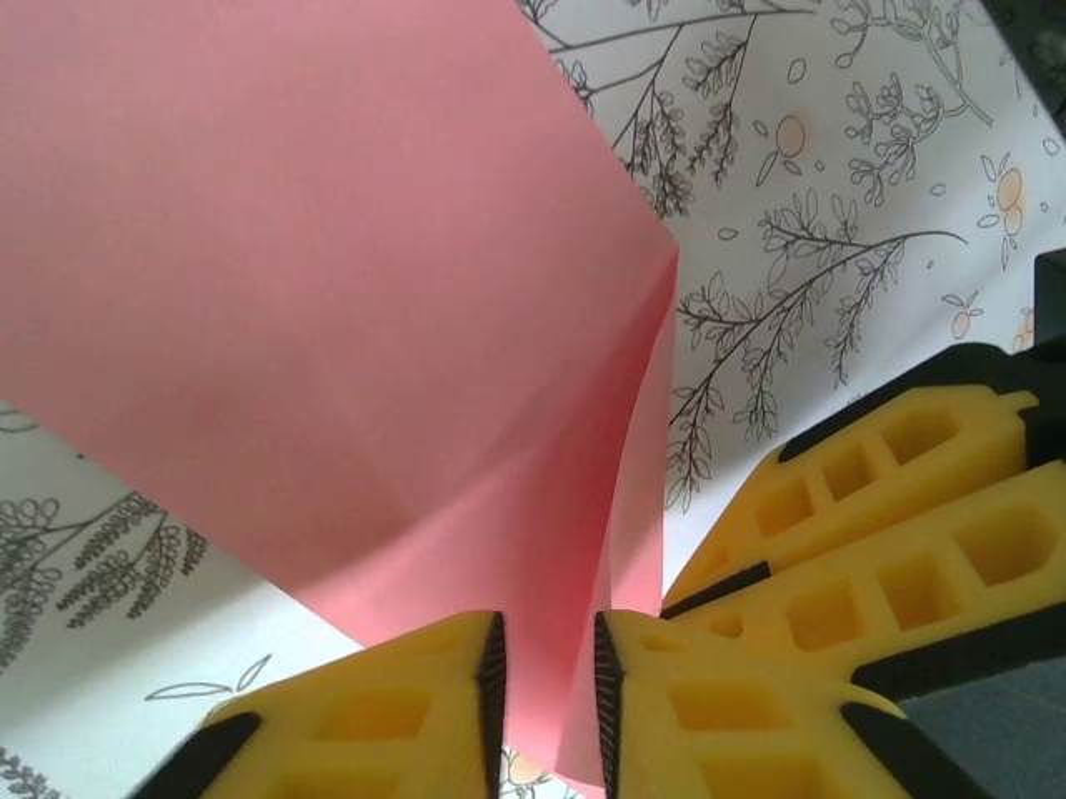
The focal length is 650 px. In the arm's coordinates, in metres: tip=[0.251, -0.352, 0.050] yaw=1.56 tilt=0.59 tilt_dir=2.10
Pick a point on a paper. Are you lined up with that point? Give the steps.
Paper: pixel (797, 74)
Spot straight below the gripper: (461, 558)
Offset right in the image ≈ 0.082 m
Offset up in the image ≈ 0.097 m
Image right, in the arm's axes = (cos(yaw), sin(yaw)) = (cos(1.56), sin(1.56)) = (0.011, 1.000)
Image up, in the arm's axes = (-sin(yaw), cos(yaw)) = (-1.000, 0.011)
Move = offset right * image right + offset up * image up = 0.082 * (0.011, 1.000) + 0.097 * (-1.000, 0.011) = (-0.096, 0.083) m
Goal = tip + move = (0.251, -0.352) + (-0.096, 0.083) = (0.155, -0.269) m
Length of the move = sqrt((-0.096)^2 + 0.083^2) = 0.127 m
Lined up (within 0.02 m)? 0.127 >= 0.02, so no
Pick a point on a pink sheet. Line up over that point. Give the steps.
Pink sheet: pixel (338, 273)
Spot straight below the gripper: (461, 558)
Offset right in the image ≈ -0.020 m
Offset up in the image ≈ 0.053 m
Image right, in the arm's axes = (cos(yaw), sin(yaw)) = (cos(1.56), sin(1.56)) = (0.011, 1.000)
Image up, in the arm's axes = (-sin(yaw), cos(yaw)) = (-1.000, 0.011)
Move = offset right * image right + offset up * image up = -0.020 * (0.011, 1.000) + 0.053 * (-1.000, 0.011) = (-0.053, -0.019) m
Goal = tip + move = (0.251, -0.352) + (-0.053, -0.019) = (0.198, -0.371) m
Length of the move = sqrt((-0.053)^2 + (-0.019)^2) = 0.056 m
Already lined up (within 0.02 m)? 0.056 >= 0.02, so no
